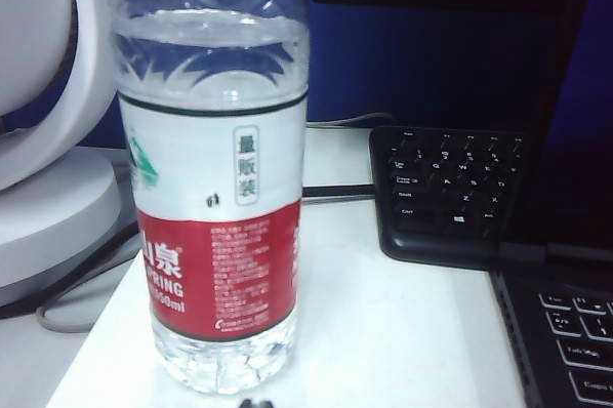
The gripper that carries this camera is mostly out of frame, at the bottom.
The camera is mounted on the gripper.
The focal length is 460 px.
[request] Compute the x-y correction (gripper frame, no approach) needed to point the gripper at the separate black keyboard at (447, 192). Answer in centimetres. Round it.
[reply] 10 centimetres to the right, 6 centimetres down
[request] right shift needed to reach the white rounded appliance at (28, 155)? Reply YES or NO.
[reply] NO
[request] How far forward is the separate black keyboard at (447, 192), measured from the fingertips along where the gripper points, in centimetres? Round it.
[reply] 22 centimetres
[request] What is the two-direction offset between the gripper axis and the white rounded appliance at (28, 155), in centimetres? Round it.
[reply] 18 centimetres to the left, 4 centimetres down
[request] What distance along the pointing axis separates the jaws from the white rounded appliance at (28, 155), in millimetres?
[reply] 234 millimetres
